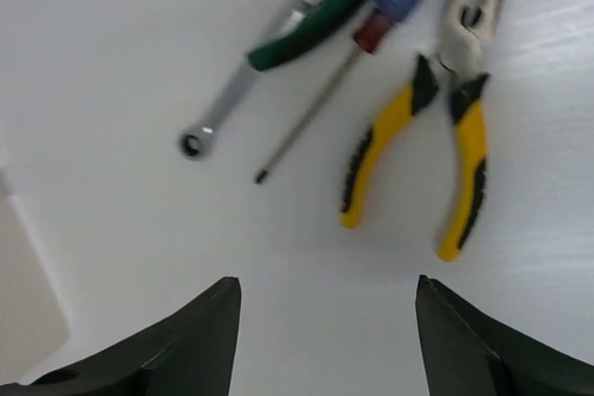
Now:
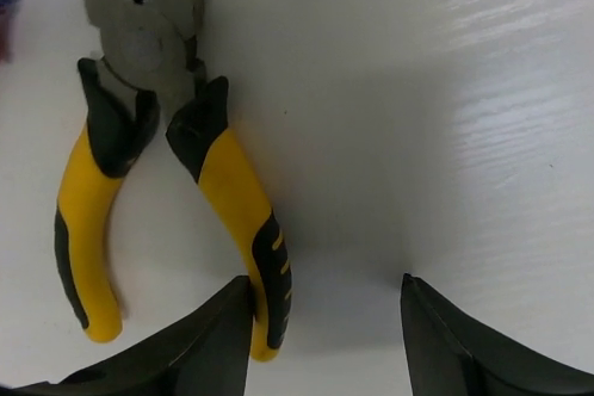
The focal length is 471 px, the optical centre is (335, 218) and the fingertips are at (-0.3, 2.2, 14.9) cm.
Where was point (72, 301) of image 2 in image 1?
[346, 186]
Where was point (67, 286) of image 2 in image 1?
[351, 178]
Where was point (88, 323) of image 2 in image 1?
[348, 209]
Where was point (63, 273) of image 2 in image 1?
[354, 168]
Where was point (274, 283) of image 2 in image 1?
[479, 197]
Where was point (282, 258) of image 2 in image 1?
[484, 182]
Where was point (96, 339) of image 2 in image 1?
[345, 224]
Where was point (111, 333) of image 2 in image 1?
[355, 223]
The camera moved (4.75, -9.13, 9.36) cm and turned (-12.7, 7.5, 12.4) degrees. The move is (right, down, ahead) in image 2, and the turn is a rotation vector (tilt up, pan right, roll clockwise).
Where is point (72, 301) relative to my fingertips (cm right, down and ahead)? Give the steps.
In image 1: (346, 186)
Lens distortion: small
Corrected for the turn = (346, 186) rotated by (12.7, -7.5, -12.4) degrees = (264, 83)
Shift in y = 83 − 301 = -218 px
Pixels from centre = 83 − 218 = -135 px
Depth = (focal length × move down − pixels from centre × move ahead) / shift = (471 × (-9.13) − (-135) × 9.36) / (-218) = (-4300.23 − (-1263.6)) / (-218) = -3036.63 / (-218) = 13.9 cm
Right of the camera = (x − centre x) × depth / focal length = (72 − 335) × 13.9 / 471 = -7.8 cm
Down from the camera = (y − centre y) × depth / focal length = (301 − 218) × 13.9 / 471 = 2.4 cm
From the fingertips = (right, down, depth) − fingertips = (-7.8, 2.4, 13.9) − (-0.3, 2.2, 14.9) = (-7.5, 0.2, -1.0) cm
Is that point where the fingertips would close? no
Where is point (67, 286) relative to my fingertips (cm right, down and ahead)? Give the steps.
In image 1: (351, 178)
Lens distortion: small
Corrected for the turn = (351, 178) rotated by (12.7, -7.5, -12.4) degrees = (268, 73)
Shift in y = 73 − 286 = -213 px
Pixels from centre = 73 − 218 = -145 px
Depth = (focal length × move down − pixels from centre × move ahead) / shift = (471 × (-9.13) − (-145) × 9.36) / (-213) = (-4300.23 − (-1357.2)) / (-213) = -2943.03 / (-213) = 13.8 cm
Right of the camera = (x − centre x) × depth / focal length = (67 − 335) × 13.8 / 471 = -7.9 cm
Down from the camera = (y − centre y) × depth / focal length = (286 − 218) × 13.8 / 471 = 2.0 cm
From the fingertips = (right, down, depth) − fingertips = (-7.9, 2.0, 13.8) − (-0.3, 2.2, 14.9) = (-7.6, -0.2, -1.1) cm
Is that point where the fingertips would close? no
